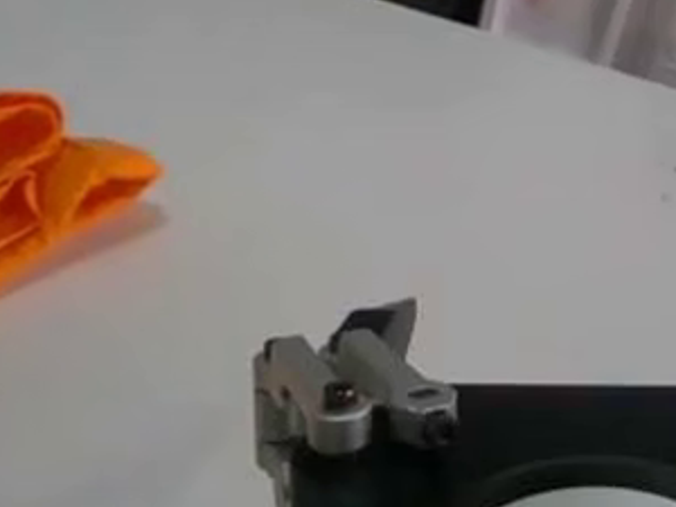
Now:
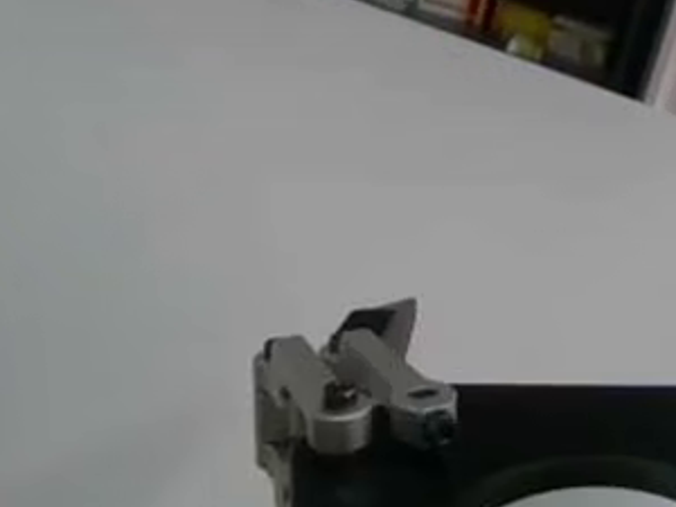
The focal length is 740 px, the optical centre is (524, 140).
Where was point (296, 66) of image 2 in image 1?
[39, 2]
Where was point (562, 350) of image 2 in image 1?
[322, 284]
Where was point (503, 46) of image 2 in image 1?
out of view
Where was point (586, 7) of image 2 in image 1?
out of view
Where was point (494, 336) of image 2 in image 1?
[247, 279]
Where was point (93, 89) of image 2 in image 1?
out of view
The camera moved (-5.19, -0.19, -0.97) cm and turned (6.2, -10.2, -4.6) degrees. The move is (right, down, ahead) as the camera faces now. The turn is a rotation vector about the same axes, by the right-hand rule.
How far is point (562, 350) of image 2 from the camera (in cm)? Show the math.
Match in image 1: (322, 284)
Lens distortion: small
With the camera's turn undone = (322, 284) rotated by (-6.2, 10.2, 4.6) degrees = (441, 351)
Shift in x = 441 − 562 = -121 px
Pixels from centre = 441 − 524 = -83 px
Depth = (focal length × move right − pixels from centre × move ahead) ÷ shift = (740 × (-5.19) − (-83) × (-0.97)) ÷ (-121) = (-3840.6 − 80.51) ÷ (-121) = -3921.11 ÷ (-121) = 32.4 cm
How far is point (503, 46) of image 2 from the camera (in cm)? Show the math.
Match in image 1: out of view, so can't triangulate
Estimated depth ≈ 183.7 cm
